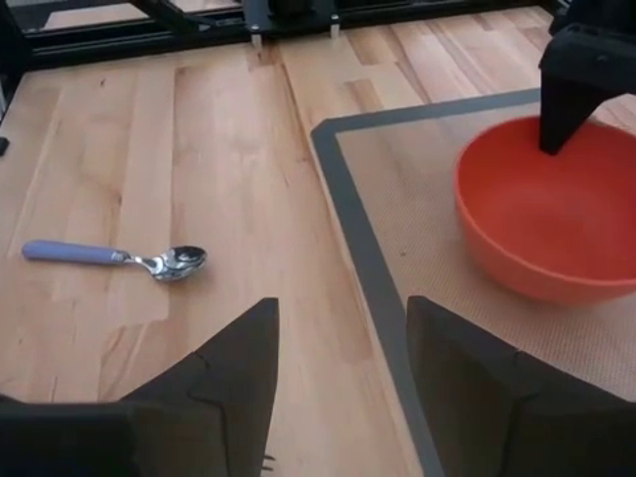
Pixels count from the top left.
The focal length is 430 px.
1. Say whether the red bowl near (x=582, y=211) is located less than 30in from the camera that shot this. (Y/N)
Y
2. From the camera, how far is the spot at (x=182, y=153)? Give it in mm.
437mm
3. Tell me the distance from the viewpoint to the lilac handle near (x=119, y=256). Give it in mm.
342mm
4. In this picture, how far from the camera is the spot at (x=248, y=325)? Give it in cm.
8.5cm
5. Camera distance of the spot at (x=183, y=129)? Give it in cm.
46.4cm
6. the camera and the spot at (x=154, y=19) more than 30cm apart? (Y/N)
Y
